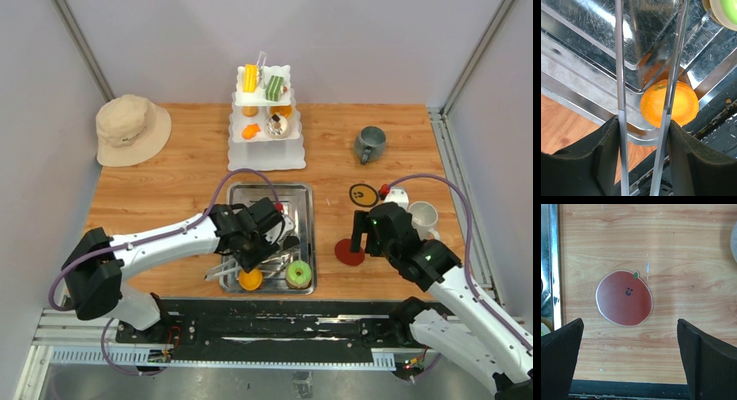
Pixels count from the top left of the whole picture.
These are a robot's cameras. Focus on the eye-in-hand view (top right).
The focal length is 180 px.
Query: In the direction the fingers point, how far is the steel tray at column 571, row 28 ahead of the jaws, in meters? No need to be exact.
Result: 0.08 meters or so.
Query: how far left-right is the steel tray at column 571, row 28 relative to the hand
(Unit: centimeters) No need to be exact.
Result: Maybe 8 centimeters to the left.
